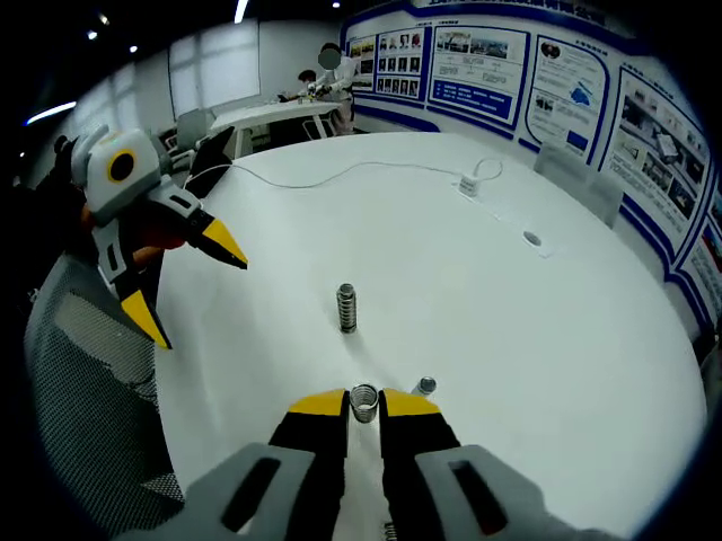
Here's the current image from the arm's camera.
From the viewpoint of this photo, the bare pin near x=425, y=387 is 13.5 cm away.
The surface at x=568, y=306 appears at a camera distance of 25.5 cm.
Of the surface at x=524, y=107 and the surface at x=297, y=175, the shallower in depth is the surface at x=297, y=175.
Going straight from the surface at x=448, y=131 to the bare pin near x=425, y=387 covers 283.4 cm.
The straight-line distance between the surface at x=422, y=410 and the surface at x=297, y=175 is 51.8 cm.
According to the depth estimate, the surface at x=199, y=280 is 26.1 cm from the camera.
